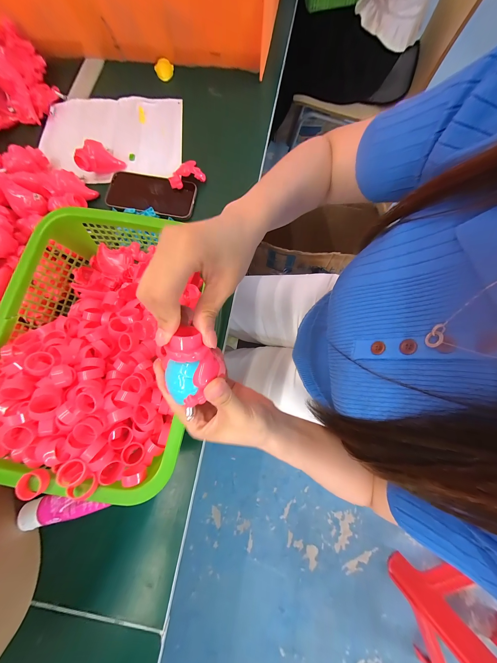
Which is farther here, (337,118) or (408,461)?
(337,118)

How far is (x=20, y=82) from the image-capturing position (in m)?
0.431

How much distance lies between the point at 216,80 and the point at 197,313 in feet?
2.042

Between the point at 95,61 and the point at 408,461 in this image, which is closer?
the point at 408,461

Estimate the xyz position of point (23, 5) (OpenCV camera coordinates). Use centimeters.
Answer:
(-41.8, -60.6, 40.7)

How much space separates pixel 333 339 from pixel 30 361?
0.345 meters

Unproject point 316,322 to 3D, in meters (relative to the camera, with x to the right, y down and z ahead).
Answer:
(0.125, -0.017, 0.405)

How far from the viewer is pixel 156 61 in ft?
1.553

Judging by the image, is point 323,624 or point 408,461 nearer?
point 408,461

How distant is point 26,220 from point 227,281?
0.420 m

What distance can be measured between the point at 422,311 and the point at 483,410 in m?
0.077

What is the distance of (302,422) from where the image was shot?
0.283m

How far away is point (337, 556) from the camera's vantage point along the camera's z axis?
0.944m

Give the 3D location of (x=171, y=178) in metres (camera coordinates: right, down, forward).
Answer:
(-0.143, -0.282, 0.405)

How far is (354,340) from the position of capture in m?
0.225

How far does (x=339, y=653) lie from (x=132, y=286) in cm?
157.5

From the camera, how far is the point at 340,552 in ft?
3.091

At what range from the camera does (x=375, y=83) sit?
0.875m

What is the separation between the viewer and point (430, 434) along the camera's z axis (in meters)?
0.160

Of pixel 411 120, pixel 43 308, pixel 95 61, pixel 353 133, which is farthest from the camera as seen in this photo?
pixel 95 61

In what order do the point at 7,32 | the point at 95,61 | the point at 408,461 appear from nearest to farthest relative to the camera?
1. the point at 408,461
2. the point at 7,32
3. the point at 95,61

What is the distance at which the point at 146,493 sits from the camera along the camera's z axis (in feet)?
0.774

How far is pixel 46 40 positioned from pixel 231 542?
1637 millimetres
